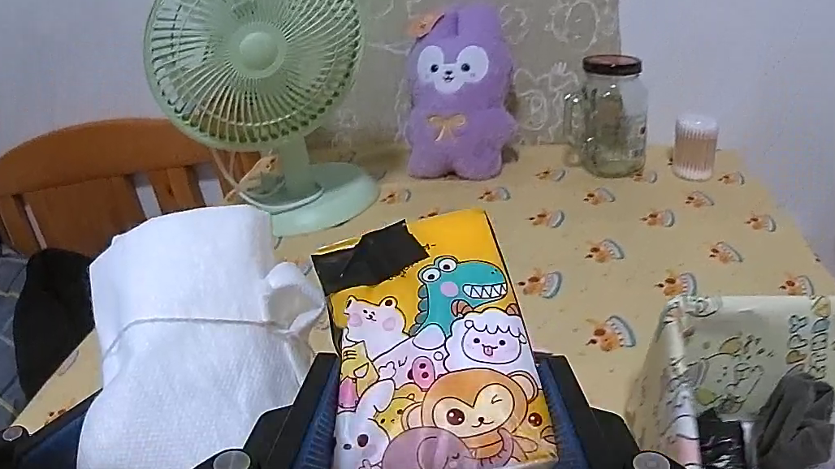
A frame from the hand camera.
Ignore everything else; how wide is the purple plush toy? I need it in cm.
11.7 centimetres.

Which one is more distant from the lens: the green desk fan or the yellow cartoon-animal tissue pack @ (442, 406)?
The green desk fan.

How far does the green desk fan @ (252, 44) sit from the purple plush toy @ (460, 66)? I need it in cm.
26.8 centimetres.

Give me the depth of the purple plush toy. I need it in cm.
58.1 centimetres.

